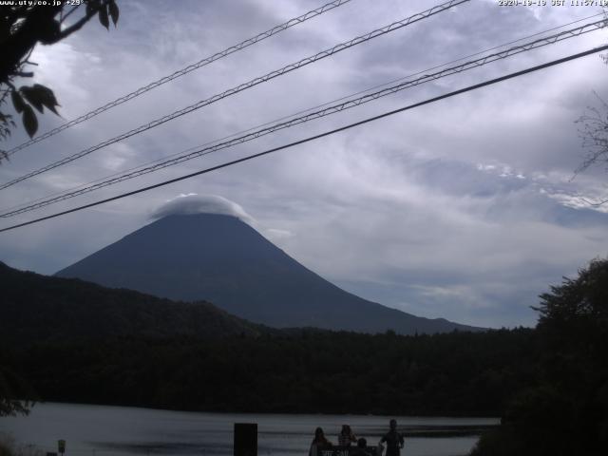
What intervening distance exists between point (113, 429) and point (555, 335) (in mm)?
46276

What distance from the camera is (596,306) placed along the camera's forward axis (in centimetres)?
2306

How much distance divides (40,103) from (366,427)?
65609 mm

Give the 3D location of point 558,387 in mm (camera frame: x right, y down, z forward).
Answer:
(7166, 4487, 22922)

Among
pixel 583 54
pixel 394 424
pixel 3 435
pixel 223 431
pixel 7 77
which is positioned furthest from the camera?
pixel 223 431

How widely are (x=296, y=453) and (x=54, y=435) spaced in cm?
1995

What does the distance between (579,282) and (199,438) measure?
125 ft

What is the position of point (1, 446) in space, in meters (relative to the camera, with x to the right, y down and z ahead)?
(-8.19, 5.90, 22.02)

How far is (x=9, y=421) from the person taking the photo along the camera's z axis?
7088cm

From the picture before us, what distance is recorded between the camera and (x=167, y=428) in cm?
6694

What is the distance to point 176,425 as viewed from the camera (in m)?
71.6

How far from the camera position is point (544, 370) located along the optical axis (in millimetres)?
24234

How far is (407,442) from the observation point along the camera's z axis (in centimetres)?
5169

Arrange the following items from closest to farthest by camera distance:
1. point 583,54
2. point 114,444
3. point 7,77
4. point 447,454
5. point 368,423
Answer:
point 7,77 < point 583,54 < point 447,454 < point 114,444 < point 368,423

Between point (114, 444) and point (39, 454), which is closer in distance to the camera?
point (39, 454)

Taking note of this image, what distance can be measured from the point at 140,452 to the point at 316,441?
3029cm

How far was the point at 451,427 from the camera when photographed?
70.8 m

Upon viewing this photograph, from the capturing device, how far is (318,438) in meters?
15.3

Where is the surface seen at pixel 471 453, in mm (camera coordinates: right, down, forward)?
(6788, 9134, 32906)

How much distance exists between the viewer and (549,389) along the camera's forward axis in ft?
75.3

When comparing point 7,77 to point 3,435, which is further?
point 3,435

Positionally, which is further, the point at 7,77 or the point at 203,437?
the point at 203,437

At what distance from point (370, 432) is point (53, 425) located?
84.1 feet
